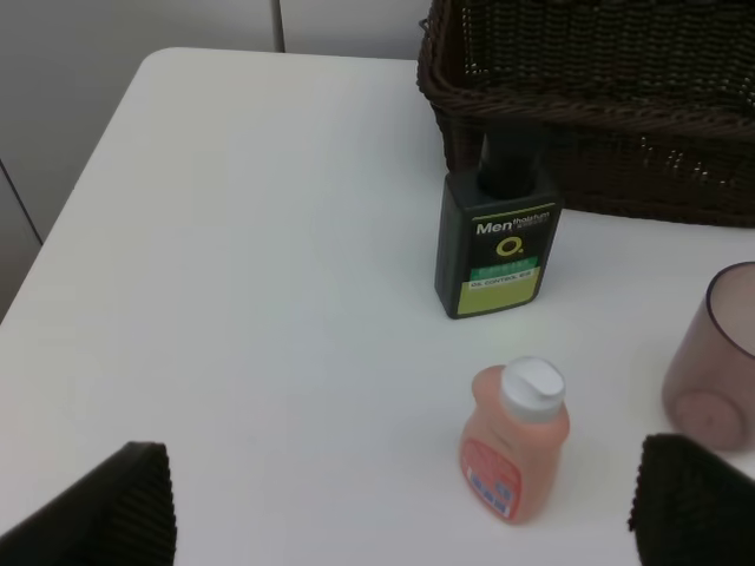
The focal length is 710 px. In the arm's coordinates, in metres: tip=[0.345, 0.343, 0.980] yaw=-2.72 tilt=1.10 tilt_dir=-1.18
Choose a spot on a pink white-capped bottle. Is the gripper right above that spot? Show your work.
Pink white-capped bottle: at (516, 454)
Where the gripper would land: below the picture
Gap right in the picture ≈ 0.083 m
Gap up in the picture ≈ 0.122 m
Picture right, in the arm's axes = (cos(yaw), sin(yaw)) = (cos(-2.72), sin(-2.72)) = (-0.912, -0.409)
Picture up, in the arm's axes = (-sin(yaw), cos(yaw)) = (0.409, -0.912)
Move = gap right * picture right + gap up * picture up = 0.083 * (-0.912, -0.409) + 0.122 * (0.409, -0.912) = (-0.026, -0.145) m
Target = tip + move = (0.345, 0.343) + (-0.026, -0.145) = (0.319, 0.198) m
Distance to move = sqrt((-0.026)^2 + (-0.145)^2) = 0.147 m
Lined up (within 0.02 m)? 0.147 >= 0.02, so no
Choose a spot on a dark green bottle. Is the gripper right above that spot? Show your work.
Dark green bottle: at (496, 254)
Where the gripper would land: below the picture
Gap right in the picture ≈ 0.088 m
Gap up in the picture ≈ 0.270 m
Picture right, in the arm's axes = (cos(yaw), sin(yaw)) = (cos(-2.72), sin(-2.72)) = (-0.912, -0.409)
Picture up, in the arm's axes = (-sin(yaw), cos(yaw)) = (0.409, -0.912)
Move = gap right * picture right + gap up * picture up = 0.088 * (-0.912, -0.409) + 0.270 * (0.409, -0.912) = (0.030, -0.282) m
Target = tip + move = (0.345, 0.343) + (0.030, -0.282) = (0.375, 0.061) m
Distance to move = sqrt(0.030^2 + (-0.282)^2) = 0.284 m
Lined up (within 0.02 m)? 0.284 >= 0.02, so no
